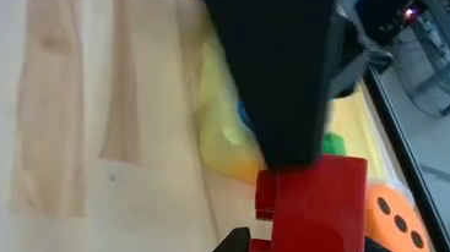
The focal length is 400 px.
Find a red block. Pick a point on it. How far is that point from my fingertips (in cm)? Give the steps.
Where the fingertips would meet: at (302, 250), depth ≈ 10.9 cm
Red block: at (310, 224), depth ≈ 8.2 cm
Ahead = object depth − fingertip depth = 8.2 − 10.9 = -2.7 cm
Right of the fingertips ≈ -0.1 cm
Down from the fingertips ≈ -1.0 cm
Straight-line distance = √(ahead² + right² + down²) = √((-2.7)² + (-0.1)² + (-1.0)²) = 2.9 cm
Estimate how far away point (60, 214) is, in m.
0.25
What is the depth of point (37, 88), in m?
0.28
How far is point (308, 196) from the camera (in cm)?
8.3
